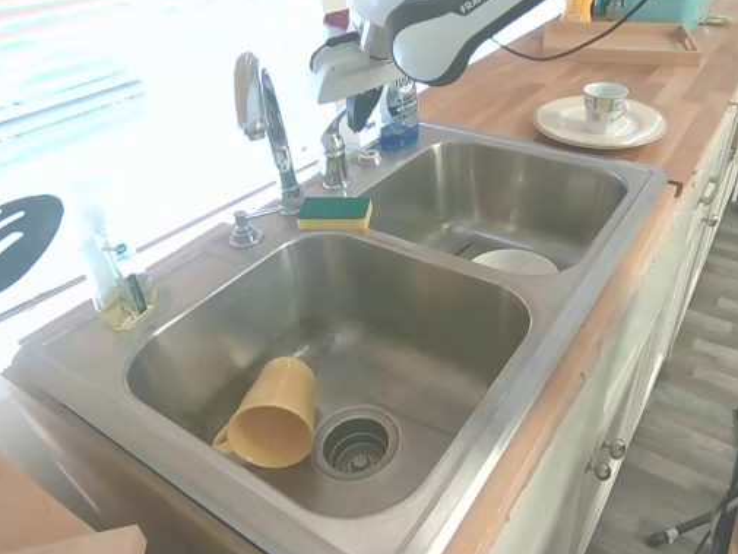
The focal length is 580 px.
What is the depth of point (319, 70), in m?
0.731
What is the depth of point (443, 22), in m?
0.587
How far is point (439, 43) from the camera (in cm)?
59.8
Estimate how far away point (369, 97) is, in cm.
84.4
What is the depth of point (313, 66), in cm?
72.7
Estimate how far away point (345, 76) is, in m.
0.762
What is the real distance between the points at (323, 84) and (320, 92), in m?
0.014
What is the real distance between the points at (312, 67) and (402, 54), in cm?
16.5
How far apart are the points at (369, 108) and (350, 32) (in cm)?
14.4
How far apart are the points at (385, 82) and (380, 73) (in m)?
0.024
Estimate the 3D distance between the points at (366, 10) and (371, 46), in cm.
4.4
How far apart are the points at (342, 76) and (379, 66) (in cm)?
6.1
